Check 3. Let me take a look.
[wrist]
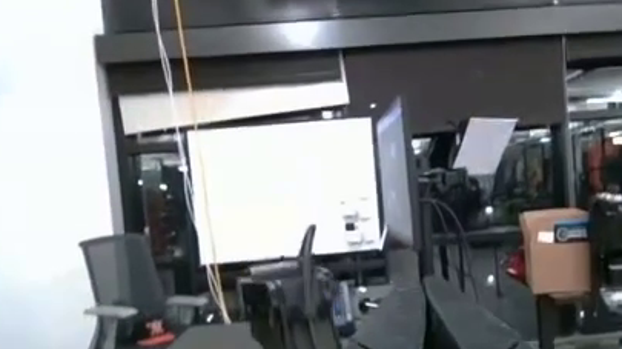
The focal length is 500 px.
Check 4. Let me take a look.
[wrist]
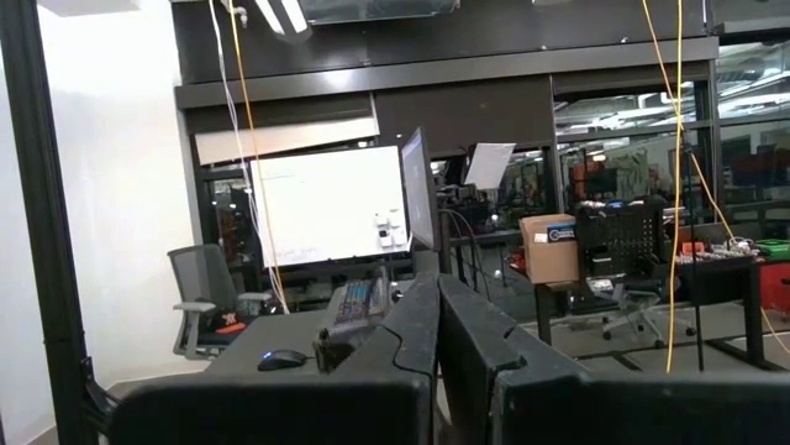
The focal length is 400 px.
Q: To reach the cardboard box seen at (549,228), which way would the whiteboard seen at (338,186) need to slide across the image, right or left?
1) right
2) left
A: 1
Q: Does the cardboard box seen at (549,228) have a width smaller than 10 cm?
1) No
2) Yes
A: 1
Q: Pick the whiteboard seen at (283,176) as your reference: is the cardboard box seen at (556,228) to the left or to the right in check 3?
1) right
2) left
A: 1
